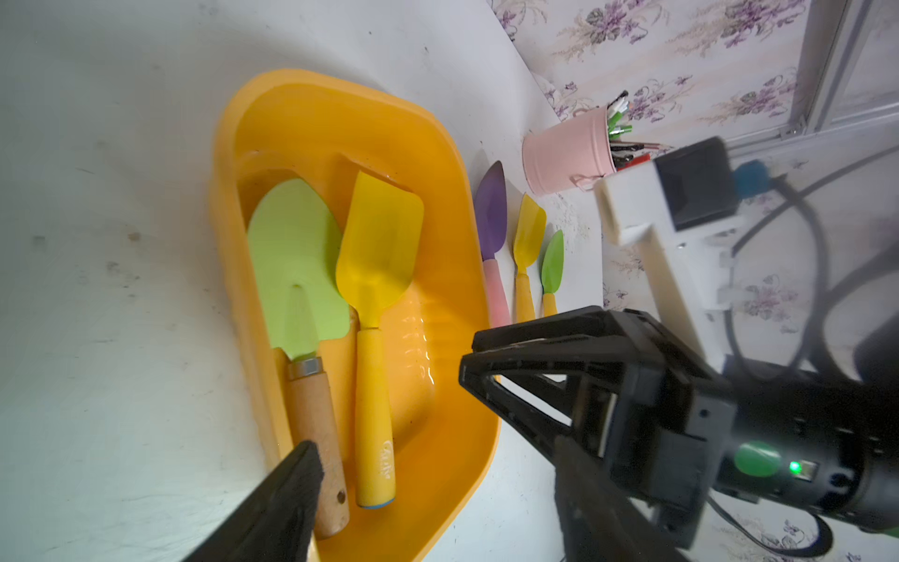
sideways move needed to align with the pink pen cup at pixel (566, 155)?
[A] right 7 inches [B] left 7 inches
[A]
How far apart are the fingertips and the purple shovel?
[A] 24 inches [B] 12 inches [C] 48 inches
[B]
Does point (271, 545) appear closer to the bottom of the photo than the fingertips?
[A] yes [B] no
[A]
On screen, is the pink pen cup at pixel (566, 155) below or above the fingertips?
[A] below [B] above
[B]
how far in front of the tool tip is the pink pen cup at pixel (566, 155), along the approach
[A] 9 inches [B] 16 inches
[B]
